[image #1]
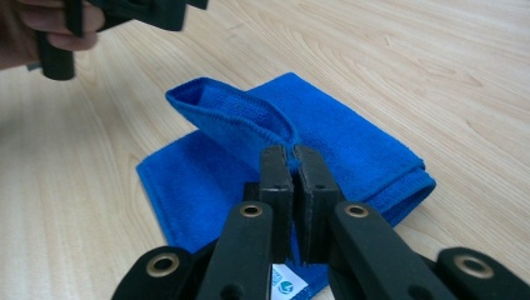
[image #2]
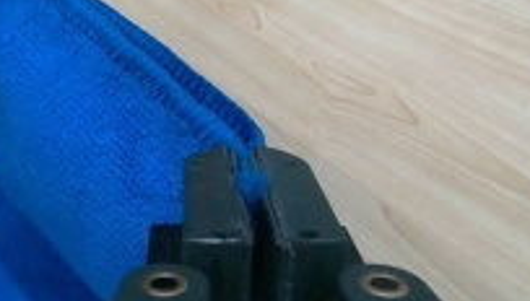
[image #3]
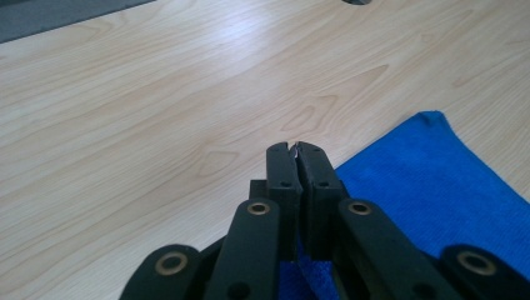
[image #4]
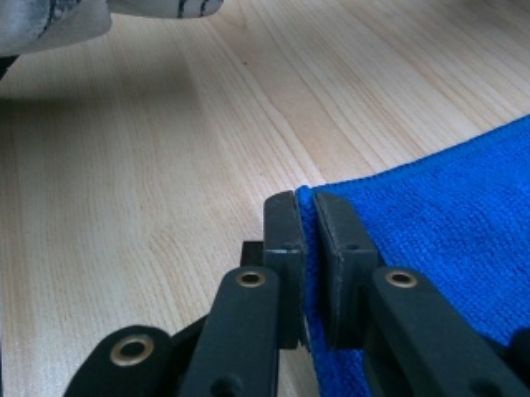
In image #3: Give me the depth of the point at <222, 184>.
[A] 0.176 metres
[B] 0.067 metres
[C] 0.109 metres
A
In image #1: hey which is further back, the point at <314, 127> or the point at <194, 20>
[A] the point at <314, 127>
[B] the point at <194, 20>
B
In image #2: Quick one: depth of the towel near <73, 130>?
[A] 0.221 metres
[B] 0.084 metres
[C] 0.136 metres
C
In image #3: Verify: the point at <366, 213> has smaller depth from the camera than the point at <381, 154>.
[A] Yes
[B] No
A
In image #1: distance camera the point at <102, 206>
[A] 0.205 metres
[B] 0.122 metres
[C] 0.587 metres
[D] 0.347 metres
A
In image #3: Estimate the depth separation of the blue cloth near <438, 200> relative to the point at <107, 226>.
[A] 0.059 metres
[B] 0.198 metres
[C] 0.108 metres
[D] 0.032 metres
D
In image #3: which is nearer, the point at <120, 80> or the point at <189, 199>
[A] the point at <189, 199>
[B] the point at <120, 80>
A
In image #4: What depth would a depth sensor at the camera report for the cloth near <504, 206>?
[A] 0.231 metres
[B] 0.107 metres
B
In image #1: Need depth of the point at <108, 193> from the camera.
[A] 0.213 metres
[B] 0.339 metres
A
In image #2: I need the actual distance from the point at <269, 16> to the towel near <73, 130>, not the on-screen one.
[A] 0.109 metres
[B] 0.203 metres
B
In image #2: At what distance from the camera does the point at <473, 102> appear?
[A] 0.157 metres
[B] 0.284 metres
B
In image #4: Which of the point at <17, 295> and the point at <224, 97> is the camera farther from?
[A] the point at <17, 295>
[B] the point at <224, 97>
B
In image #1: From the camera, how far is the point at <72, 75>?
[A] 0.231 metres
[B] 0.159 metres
A
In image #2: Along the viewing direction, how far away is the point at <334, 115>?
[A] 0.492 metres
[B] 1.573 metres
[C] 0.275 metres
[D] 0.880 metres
C
